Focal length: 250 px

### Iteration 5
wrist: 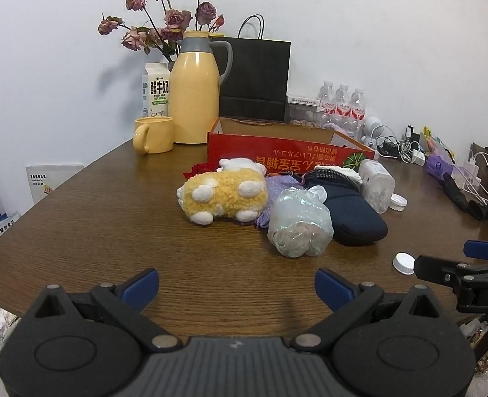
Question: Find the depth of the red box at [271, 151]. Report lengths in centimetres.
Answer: 42.7

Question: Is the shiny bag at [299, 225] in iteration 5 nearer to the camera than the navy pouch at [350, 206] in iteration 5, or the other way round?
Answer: shiny bag

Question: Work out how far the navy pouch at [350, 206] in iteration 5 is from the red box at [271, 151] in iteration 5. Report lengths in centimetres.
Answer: 19.0


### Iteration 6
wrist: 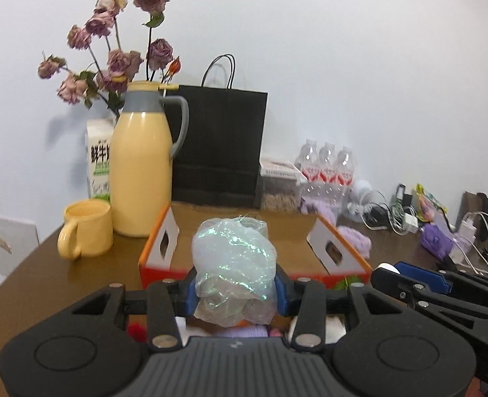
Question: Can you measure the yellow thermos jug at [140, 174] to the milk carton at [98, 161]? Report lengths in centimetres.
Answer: 16.3

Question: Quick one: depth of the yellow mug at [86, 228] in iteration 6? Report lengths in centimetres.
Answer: 35.2


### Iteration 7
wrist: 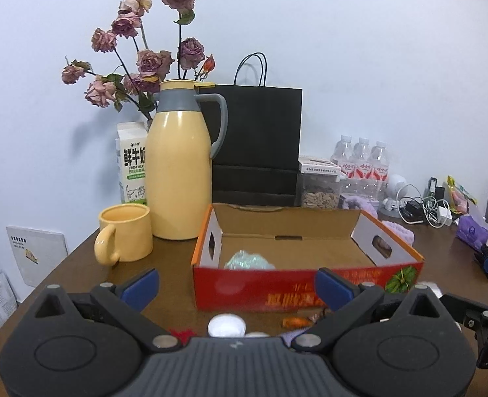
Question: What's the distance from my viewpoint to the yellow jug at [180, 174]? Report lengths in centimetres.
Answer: 43.4


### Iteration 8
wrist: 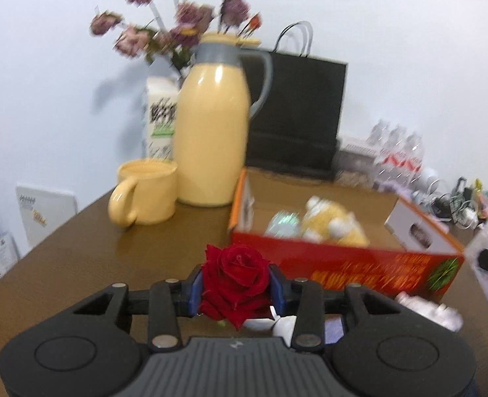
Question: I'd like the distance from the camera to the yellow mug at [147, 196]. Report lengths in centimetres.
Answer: 33.0

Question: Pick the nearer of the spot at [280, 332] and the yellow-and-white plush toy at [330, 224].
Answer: spot at [280, 332]

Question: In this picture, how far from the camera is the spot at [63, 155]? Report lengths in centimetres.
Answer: 69.3

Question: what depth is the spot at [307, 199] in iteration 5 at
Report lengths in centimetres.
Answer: 23.1

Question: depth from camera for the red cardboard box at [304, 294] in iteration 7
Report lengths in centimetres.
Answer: 27.5


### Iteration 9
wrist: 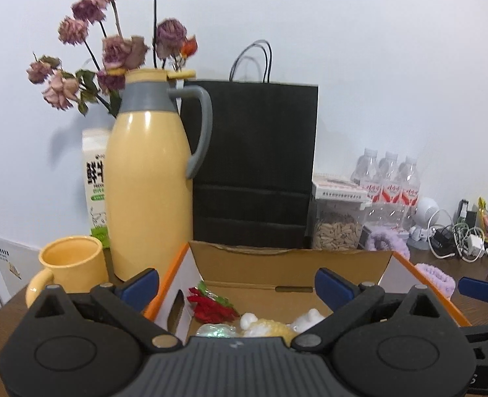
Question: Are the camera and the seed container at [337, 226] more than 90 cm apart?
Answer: No.

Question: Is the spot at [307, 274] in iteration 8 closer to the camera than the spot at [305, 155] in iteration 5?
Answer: Yes.

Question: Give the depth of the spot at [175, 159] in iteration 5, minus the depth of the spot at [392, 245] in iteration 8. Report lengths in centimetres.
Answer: 11.5

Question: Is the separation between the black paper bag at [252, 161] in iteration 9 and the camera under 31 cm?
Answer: No.

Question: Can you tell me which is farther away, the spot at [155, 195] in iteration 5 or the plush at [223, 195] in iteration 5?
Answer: spot at [155, 195] in iteration 5

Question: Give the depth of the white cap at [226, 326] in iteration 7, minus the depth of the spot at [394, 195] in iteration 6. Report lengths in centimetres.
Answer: -55.1

